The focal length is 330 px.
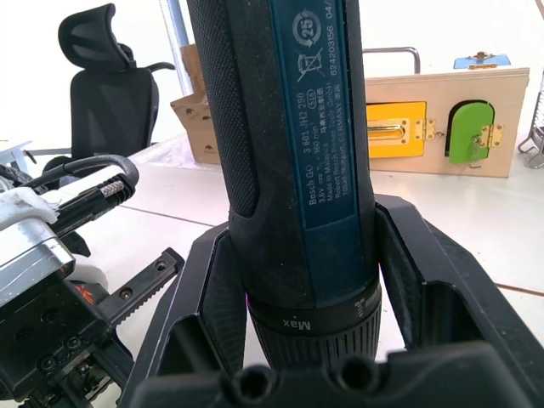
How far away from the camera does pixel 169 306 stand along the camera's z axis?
2.57 inches

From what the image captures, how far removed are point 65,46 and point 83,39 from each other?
105 millimetres

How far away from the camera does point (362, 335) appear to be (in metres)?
0.088

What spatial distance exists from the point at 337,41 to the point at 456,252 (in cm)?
4.8

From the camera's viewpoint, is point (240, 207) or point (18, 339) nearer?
point (240, 207)

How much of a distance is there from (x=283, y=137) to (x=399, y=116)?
0.382 metres

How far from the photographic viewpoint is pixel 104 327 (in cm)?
12.2

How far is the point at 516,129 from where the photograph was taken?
0.368m

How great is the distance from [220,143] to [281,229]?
0.076 feet

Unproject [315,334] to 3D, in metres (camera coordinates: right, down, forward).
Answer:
(0.011, 0.032, 0.083)

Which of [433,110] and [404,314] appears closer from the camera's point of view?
[404,314]

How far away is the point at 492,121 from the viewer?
369 mm

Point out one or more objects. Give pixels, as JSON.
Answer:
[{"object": "office chair", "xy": [110, 76]}]

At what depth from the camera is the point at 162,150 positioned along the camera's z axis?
2.186ft

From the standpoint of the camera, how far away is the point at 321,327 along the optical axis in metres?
0.082

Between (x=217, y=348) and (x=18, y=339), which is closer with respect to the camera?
(x=217, y=348)

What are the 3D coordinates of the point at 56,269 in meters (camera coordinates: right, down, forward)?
(-0.053, 0.015, 0.079)

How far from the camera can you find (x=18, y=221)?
79mm
